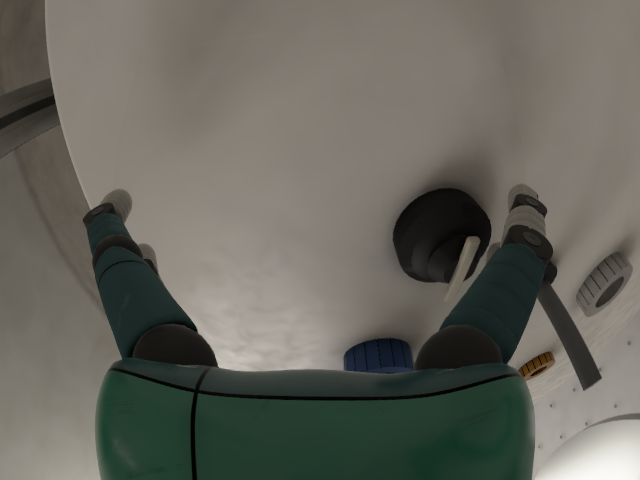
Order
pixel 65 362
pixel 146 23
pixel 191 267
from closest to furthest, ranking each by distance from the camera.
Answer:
1. pixel 146 23
2. pixel 191 267
3. pixel 65 362

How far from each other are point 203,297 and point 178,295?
0.091 ft

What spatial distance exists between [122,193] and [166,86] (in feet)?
0.222

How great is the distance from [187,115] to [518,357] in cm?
54.3

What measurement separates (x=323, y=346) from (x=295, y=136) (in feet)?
0.722

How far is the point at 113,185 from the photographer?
0.155 meters

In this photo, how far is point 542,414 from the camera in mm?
1287

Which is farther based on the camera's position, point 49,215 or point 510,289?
point 49,215

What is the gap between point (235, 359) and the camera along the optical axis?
30.3cm

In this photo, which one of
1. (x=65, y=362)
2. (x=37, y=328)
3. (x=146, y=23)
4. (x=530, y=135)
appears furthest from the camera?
(x=65, y=362)

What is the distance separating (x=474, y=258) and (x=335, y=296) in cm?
11.9

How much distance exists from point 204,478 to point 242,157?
0.153m

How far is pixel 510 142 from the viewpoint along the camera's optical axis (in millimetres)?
136

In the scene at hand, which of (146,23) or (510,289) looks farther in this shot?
(146,23)

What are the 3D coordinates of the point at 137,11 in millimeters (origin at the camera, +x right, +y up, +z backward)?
(-104, 130, -86)

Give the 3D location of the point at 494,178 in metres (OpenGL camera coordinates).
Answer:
(0.119, 0.042, -0.153)

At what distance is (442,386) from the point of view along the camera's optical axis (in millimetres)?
33

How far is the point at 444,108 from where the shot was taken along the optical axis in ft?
0.419

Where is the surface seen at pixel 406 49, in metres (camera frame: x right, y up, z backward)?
(0.045, 0.099, -0.109)

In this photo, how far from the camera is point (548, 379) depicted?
0.490 metres

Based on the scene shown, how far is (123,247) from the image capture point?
0.069 metres

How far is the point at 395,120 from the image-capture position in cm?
13.4

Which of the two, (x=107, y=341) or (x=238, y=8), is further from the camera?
(x=107, y=341)
